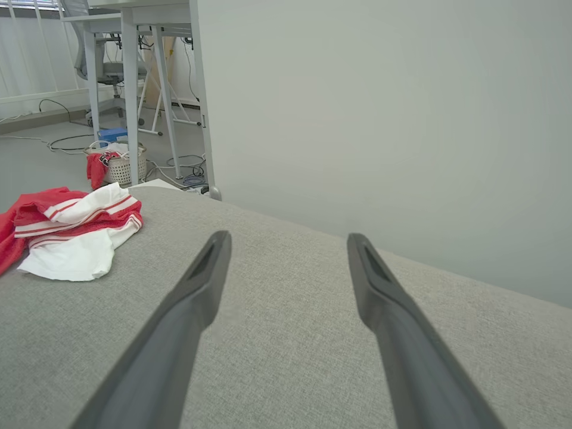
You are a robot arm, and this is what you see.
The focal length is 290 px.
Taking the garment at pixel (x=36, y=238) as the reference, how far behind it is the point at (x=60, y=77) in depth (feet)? 7.1 feet
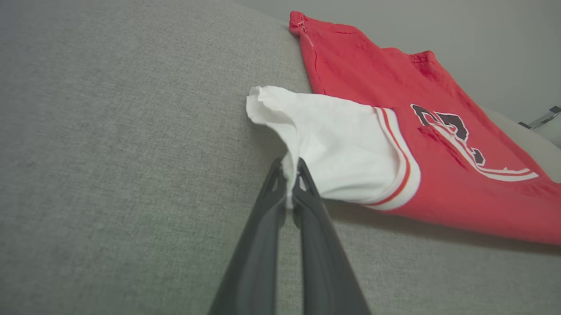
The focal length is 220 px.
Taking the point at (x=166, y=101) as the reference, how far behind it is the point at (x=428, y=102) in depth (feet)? 0.4 feet
